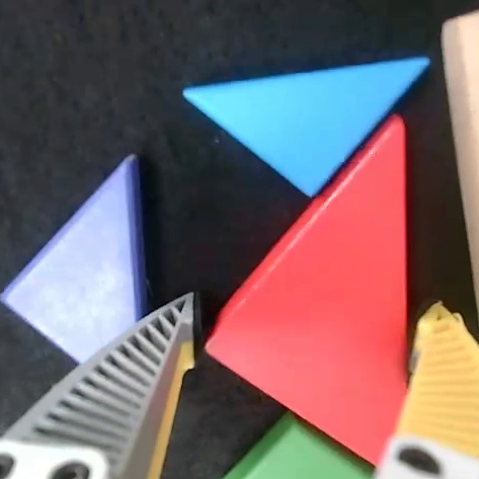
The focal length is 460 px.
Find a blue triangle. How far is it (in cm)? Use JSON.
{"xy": [304, 122], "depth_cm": 9.6}
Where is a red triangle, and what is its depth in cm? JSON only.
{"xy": [313, 328], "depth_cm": 10.7}
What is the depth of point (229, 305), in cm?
11.3
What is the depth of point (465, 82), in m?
0.091
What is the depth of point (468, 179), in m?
0.099
